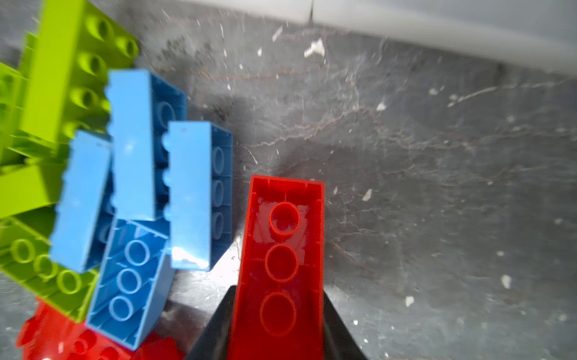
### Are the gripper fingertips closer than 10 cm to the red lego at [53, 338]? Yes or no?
No.

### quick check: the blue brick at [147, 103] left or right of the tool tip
Going by the photo, left.

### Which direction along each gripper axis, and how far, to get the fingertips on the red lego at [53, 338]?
Move 14.0 cm to the left, 5.3 cm down and 1.1 cm forward.

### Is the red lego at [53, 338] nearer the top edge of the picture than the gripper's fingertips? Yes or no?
No.

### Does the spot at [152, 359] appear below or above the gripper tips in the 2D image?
The spot at [152, 359] appears below the gripper tips in the 2D image.

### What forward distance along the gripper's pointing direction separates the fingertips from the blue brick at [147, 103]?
I'd say 3.3 cm.

